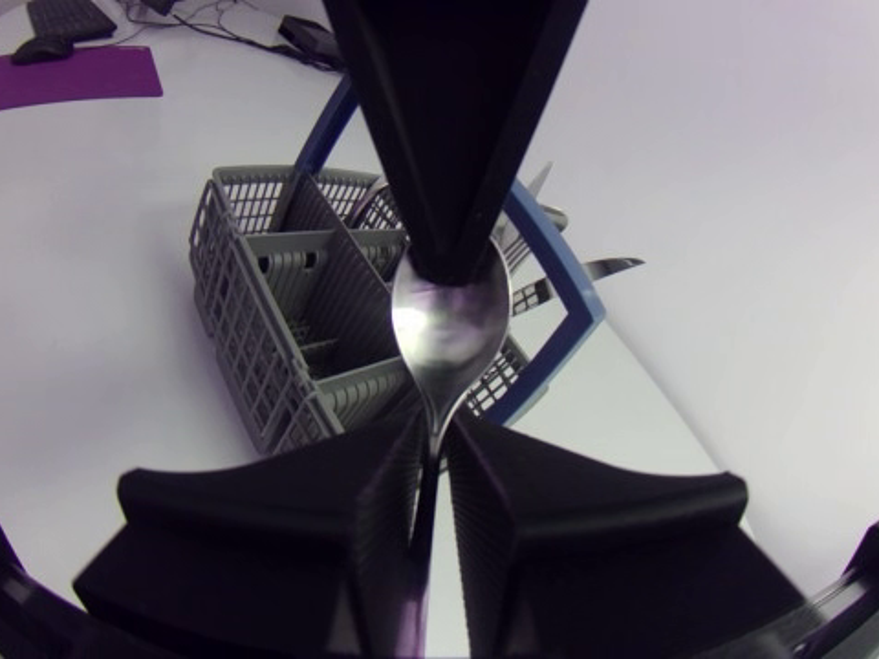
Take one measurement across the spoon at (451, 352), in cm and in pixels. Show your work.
True span: about 2.4 cm
Endpoints: (402, 357), (500, 348)
Span in pixels = sqrt((500 - 402)^2 + (357 - 348)^2) = 98 px
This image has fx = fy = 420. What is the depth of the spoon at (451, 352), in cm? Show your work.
Depth = focal length * true span / span in pixels = 420 * 2.4 / 98 = 10.3 cm
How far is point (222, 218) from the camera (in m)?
0.21
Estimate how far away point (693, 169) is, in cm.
55.7
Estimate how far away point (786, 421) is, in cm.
51.0
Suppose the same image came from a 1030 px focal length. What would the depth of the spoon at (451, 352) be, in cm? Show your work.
Depth = focal length * true span / span in pixels = 1030 * 2.4 / 98 = 25.2 cm
